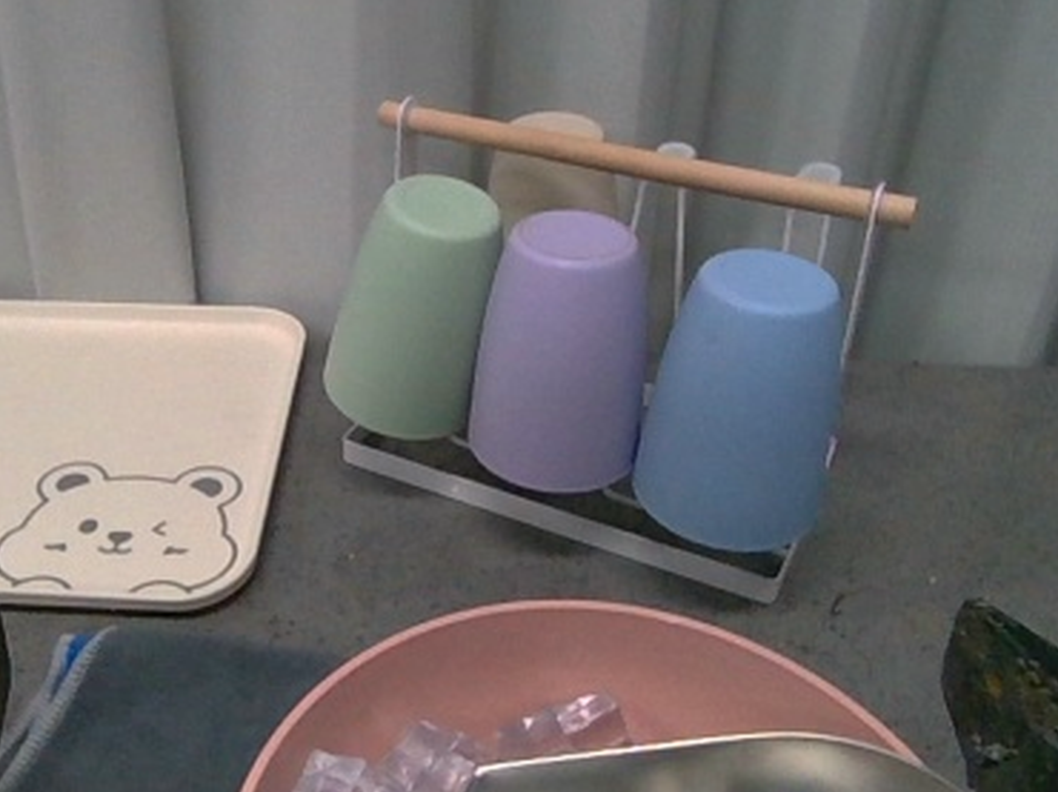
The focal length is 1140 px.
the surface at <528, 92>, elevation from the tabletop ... 13.7 centimetres
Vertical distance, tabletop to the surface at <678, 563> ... 0.0 centimetres
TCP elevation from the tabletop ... 27.9 centimetres
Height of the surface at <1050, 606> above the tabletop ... 0.0 centimetres
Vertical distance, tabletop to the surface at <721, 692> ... 7.8 centimetres
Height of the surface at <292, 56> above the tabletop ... 15.7 centimetres
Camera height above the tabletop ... 35.2 centimetres
